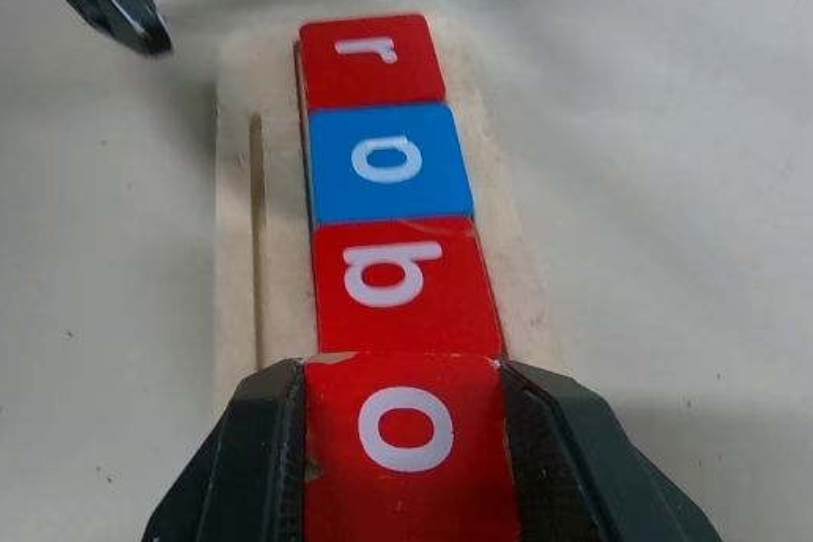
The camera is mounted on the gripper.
How wide should I open the fingers to get around the blue block seen at [385, 163], in centimeters? Just the number.
=> 2.9
Which of the blue block seen at [385, 163] or the red block seen at [408, 486] is the shorter distance from the camera?
=> red block
